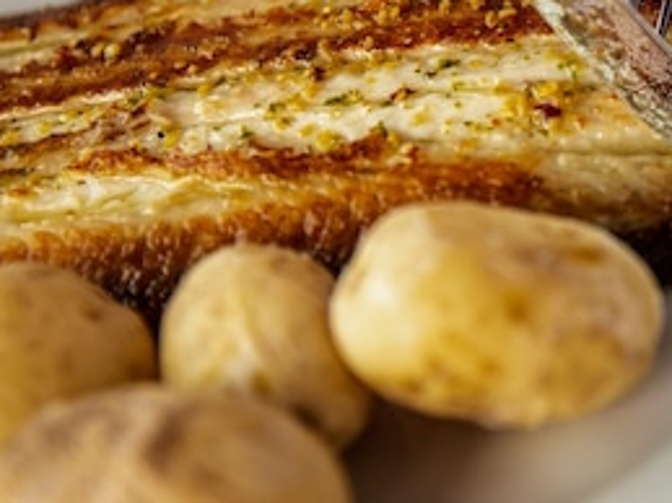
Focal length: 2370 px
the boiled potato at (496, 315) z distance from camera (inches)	12
